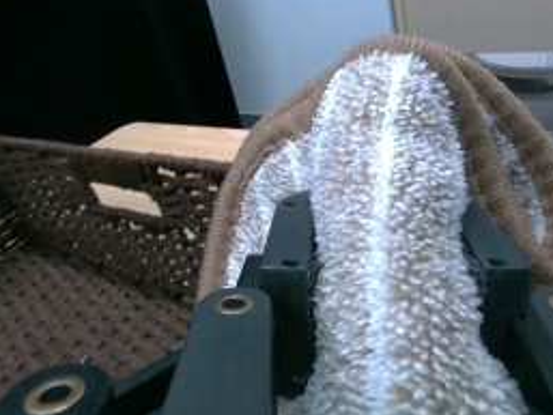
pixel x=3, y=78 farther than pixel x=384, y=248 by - 121 centimetres.
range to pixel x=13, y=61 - 130 centimetres.
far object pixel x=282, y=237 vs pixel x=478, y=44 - Pixel x=478, y=44.
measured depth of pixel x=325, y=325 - 8 centimetres.
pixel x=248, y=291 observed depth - 7 centimetres.
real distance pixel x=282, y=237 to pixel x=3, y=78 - 143 centimetres.
